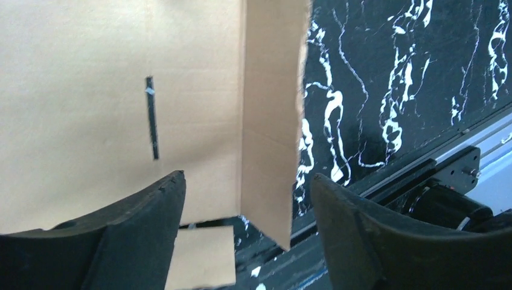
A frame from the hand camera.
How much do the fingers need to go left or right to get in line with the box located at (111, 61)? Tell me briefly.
Close to 85 mm left.

